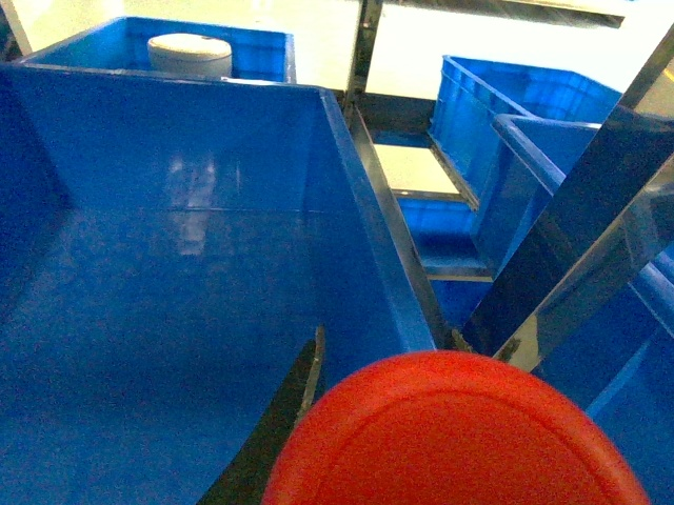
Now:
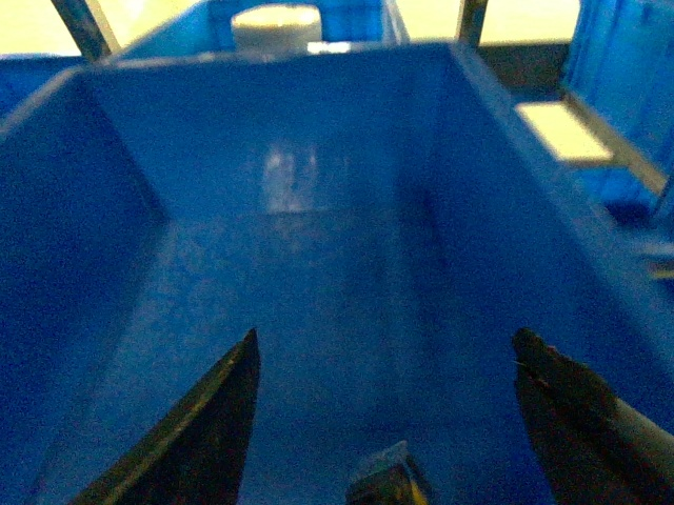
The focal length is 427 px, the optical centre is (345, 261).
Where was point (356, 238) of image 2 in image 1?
[242, 234]
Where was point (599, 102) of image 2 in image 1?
[450, 150]
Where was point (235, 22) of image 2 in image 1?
[152, 43]
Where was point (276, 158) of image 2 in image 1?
[178, 164]
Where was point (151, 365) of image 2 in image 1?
[49, 323]
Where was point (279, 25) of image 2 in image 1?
[193, 52]
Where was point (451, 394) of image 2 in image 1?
[300, 347]
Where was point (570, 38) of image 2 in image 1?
[435, 98]
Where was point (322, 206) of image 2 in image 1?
[216, 207]
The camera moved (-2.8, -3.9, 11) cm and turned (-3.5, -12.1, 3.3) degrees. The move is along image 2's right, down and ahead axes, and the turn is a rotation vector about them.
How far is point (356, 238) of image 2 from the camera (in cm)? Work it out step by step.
In image 1: (242, 234)
Lens distortion: small
With the camera's turn undone = (242, 234) rotated by (3.5, 12.1, -3.3) degrees = (332, 212)
Parallax in y = 212 - 238 = -26 px
Pixels from centre = 212 - 261 = -49 px
Depth = (focal length * move down - pixels from centre * move ahead) / parallax = (427 * (-3.9) - (-49) * 11) / (-26) = (-1665.3 - (-539)) / (-26) = -1126.3 / (-26) = 43.3 cm
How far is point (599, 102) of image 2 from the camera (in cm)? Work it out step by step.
In image 1: (450, 150)
Lens distortion: small
With the camera's turn undone = (450, 150) rotated by (3.5, 12.1, -3.3) degrees = (547, 102)
Parallax in x = 547 - 599 = -52 px
Pixels from centre = 547 - 345 = 202 px
Depth = (focal length * move right - pixels from centre * move ahead) / parallax = (427 * (-2.8) - 202 * 11) / (-52) = (-1195.6 - 2222) / (-52) = -3417.6 / (-52) = 65.7 cm
